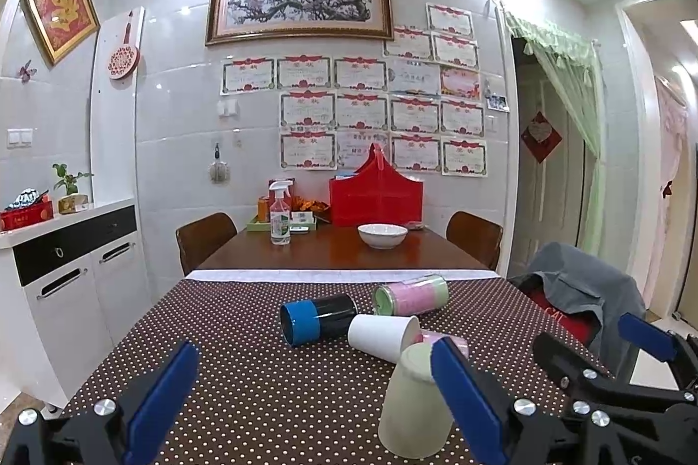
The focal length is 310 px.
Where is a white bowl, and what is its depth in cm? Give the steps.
Pixel: (380, 236)
Endpoints: (360, 236), (405, 236)
Span in the image = 405 - 360 = 45 px
True span: about 14.6 cm
Depth = focal length * true span / span in the image = 310 * 14.6 / 45 = 100.6 cm
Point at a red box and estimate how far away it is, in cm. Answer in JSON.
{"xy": [378, 195], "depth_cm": 130.4}
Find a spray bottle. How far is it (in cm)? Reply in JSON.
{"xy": [280, 209], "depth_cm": 104.0}
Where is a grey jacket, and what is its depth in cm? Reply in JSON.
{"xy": [569, 283], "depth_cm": 65.2}
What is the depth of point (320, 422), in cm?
31.2
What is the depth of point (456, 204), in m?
1.500
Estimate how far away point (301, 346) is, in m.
0.461
